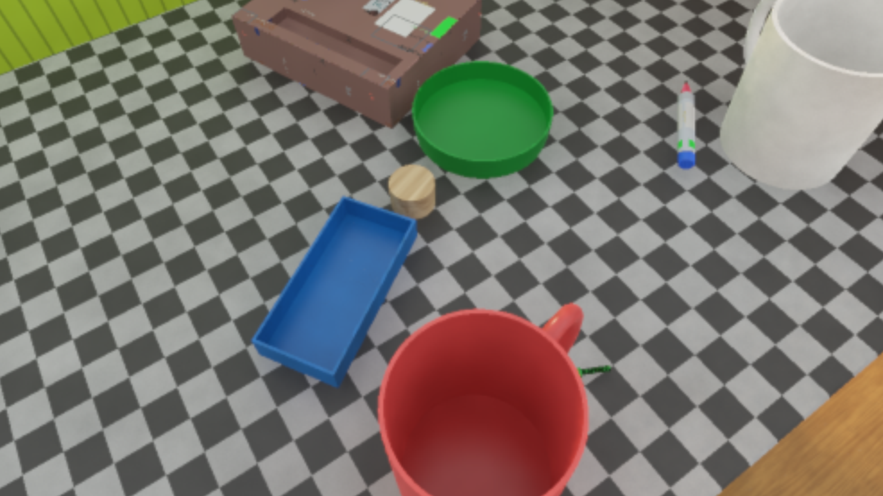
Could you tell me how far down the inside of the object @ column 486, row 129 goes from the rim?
0.018 m

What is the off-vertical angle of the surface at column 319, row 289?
90 deg

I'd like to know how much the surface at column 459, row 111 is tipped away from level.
0 deg

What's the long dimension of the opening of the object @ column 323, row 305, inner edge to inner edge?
0.120 m

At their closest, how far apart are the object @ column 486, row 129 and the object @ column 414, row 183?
0.020 m

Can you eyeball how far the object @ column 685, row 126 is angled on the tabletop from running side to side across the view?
77 deg

